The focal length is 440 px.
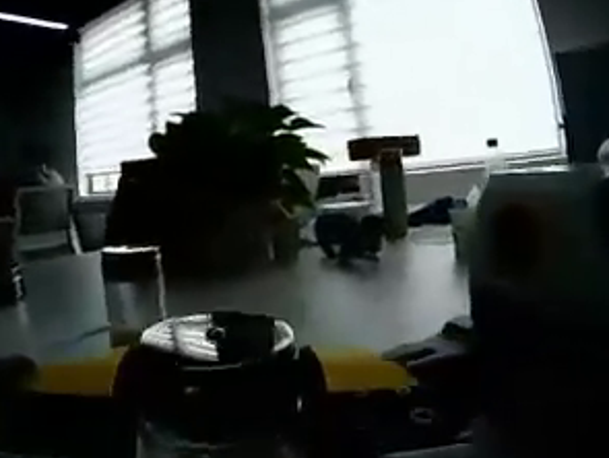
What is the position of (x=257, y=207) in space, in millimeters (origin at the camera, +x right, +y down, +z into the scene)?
(-99, -45, 900)

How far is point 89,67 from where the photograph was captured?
3.65 metres

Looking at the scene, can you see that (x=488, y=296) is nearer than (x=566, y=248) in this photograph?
No

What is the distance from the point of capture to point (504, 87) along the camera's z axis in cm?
202.6

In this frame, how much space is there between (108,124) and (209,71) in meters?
1.34

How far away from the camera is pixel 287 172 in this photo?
36.60 inches

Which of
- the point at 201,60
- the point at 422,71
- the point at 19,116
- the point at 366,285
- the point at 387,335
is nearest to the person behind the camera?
the point at 387,335

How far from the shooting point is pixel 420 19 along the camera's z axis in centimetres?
217.6

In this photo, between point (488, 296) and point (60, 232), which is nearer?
point (488, 296)

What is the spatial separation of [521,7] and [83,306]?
7.713ft

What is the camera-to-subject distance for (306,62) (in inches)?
100.32

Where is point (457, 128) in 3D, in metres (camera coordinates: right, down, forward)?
(0.837, -0.503, 2.193)

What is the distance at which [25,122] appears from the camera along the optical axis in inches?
170.19

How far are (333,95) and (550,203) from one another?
2.50m

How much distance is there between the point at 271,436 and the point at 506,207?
0.10 meters

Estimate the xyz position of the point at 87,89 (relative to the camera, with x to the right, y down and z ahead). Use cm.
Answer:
(-210.7, -134.0, 369.8)

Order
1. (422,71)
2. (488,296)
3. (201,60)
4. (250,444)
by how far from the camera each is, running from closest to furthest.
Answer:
1. (250,444)
2. (488,296)
3. (422,71)
4. (201,60)

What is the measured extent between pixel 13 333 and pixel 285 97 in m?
2.58

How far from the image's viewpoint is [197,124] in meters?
0.92

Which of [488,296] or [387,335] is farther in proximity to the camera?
[387,335]

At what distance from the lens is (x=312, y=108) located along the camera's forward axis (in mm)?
2577

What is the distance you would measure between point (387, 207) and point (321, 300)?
530 mm

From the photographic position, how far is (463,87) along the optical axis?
2137 mm
